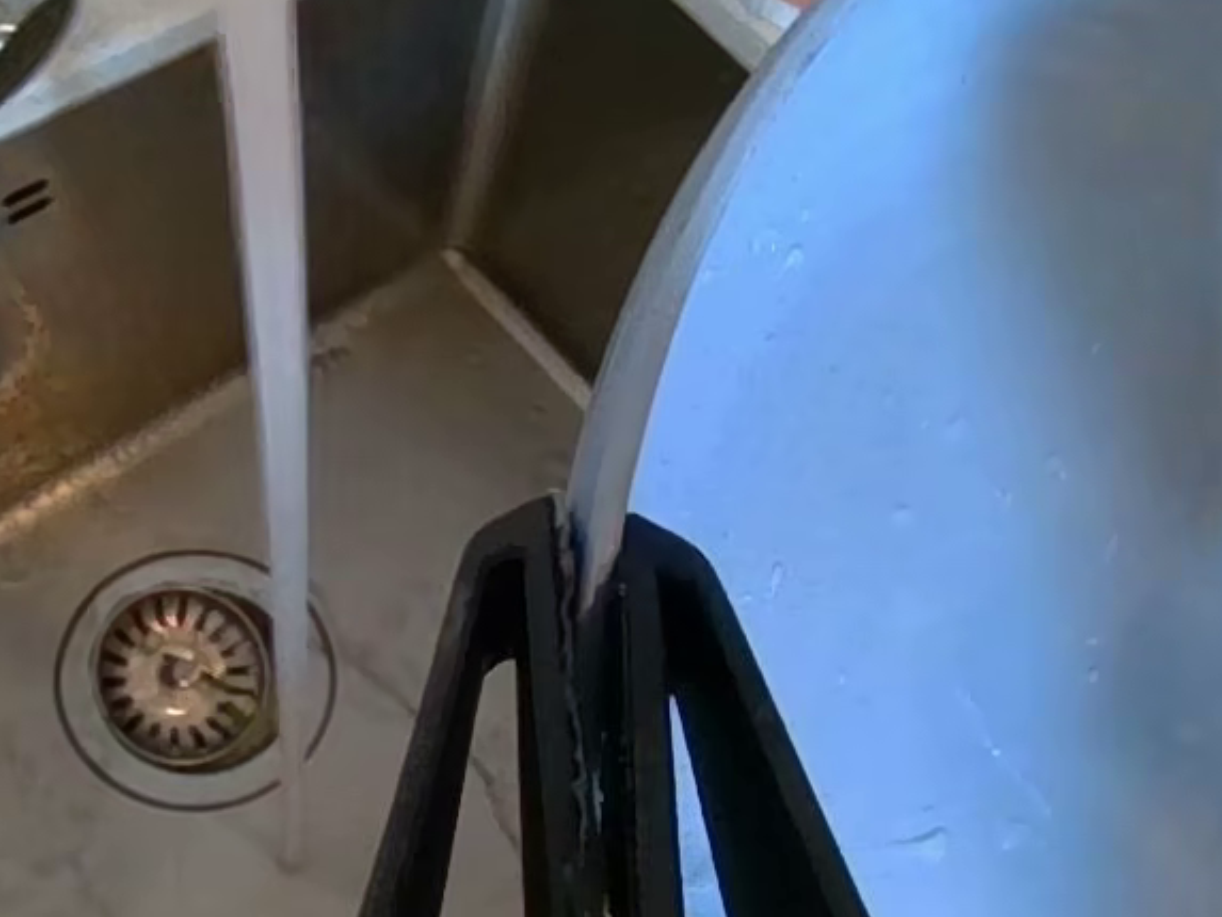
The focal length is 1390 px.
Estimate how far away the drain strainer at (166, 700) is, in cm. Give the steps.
Real span ≈ 11.3 cm
Edge pixels: (166, 555), (166, 807)
Span in the image = 807 − 555 = 252 px
Depth = focal length × real span ÷ span in the image = 1390 × 11.3 ÷ 252 = 62.3 cm
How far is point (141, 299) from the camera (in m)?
0.546
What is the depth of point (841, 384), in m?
0.158
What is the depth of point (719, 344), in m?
0.147
